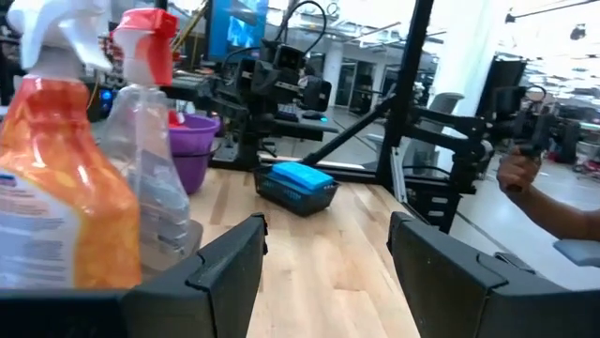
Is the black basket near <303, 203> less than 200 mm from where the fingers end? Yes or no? no
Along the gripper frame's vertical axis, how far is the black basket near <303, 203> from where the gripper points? down by 183 mm
